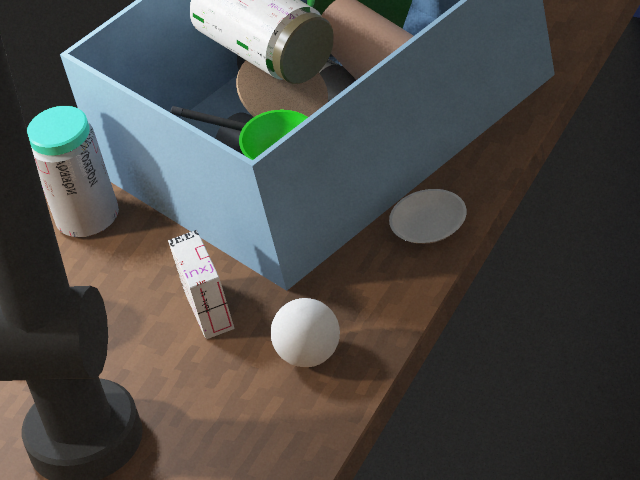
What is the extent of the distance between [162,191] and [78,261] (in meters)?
0.114

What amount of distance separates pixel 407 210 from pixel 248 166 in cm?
22.1

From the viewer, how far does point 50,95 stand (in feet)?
14.297

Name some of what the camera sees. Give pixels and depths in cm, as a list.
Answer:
- bowl [427, 216]: 254.0 cm
- box [201, 284]: 242.9 cm

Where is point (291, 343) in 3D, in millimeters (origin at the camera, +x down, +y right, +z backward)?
(99, -27, -2380)

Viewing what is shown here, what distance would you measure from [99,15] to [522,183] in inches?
80.75

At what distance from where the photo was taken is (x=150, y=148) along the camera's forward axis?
254.7cm

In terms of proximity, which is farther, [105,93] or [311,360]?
[105,93]

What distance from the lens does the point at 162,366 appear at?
2.461m

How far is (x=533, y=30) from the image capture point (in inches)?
102.83

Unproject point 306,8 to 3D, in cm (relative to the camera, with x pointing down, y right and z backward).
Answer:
(-23.5, -1.4, -253.3)

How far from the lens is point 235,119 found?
2.602m

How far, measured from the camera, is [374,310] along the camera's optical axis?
8.077ft

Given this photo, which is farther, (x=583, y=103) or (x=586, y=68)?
(x=583, y=103)

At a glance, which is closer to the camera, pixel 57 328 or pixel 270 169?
pixel 57 328

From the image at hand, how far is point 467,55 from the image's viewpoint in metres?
2.552

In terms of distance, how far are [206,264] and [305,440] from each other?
0.700ft

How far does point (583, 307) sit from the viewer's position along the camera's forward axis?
3.742m
